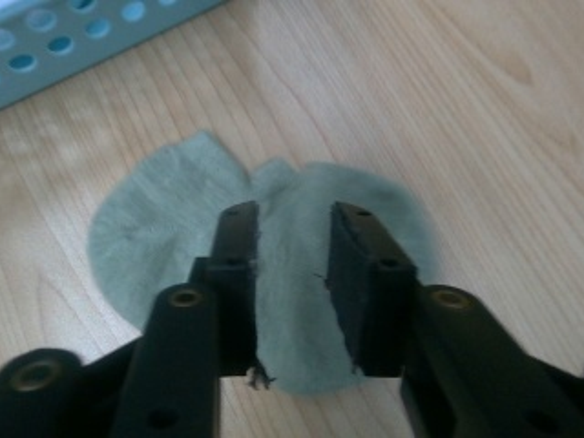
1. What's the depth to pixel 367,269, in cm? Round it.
~8cm.
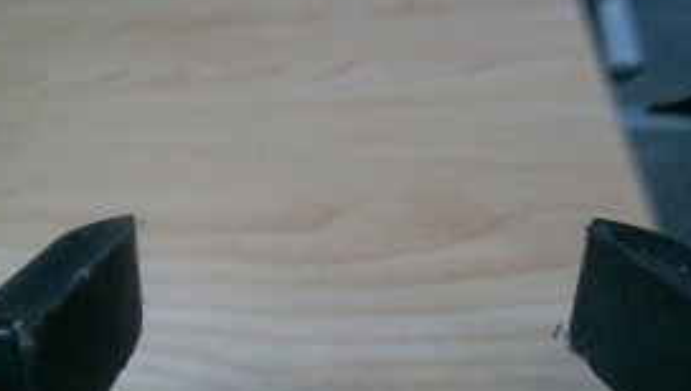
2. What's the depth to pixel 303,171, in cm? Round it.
~21cm.
